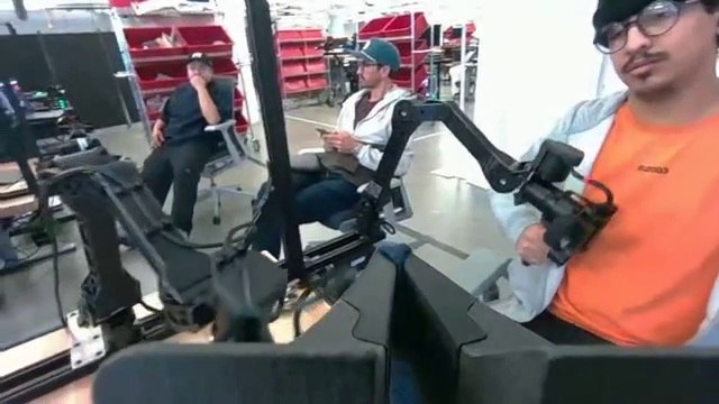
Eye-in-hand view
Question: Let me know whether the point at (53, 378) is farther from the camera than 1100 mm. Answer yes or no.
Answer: no

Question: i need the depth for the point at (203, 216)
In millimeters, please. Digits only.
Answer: 3022

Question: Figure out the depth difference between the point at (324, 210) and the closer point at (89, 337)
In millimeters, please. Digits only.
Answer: 1074

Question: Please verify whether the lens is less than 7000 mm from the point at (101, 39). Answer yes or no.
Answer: yes

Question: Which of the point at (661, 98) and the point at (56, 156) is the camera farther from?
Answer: point at (661, 98)

